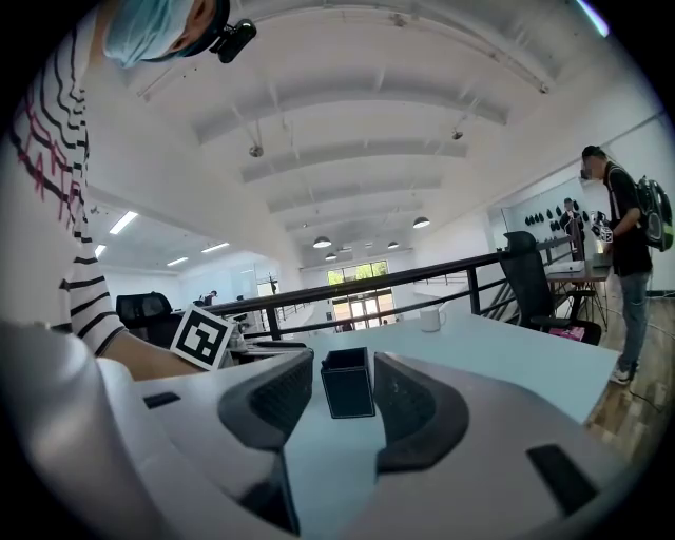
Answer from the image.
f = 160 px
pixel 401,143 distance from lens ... 306.8 cm
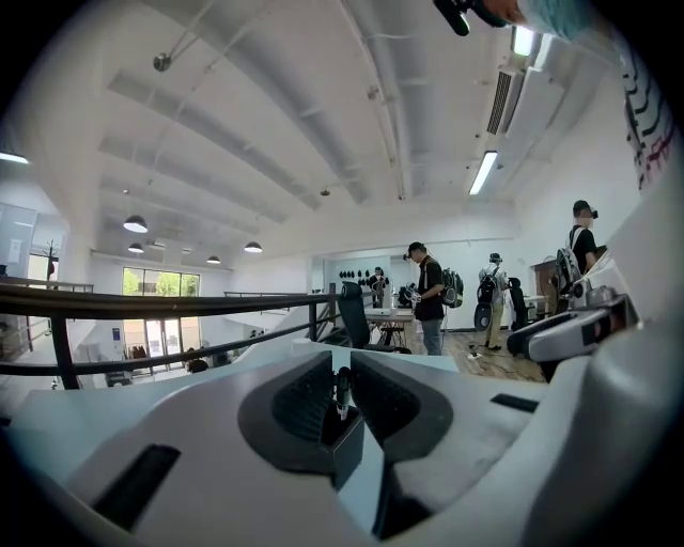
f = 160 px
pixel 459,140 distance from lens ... 209.9 cm
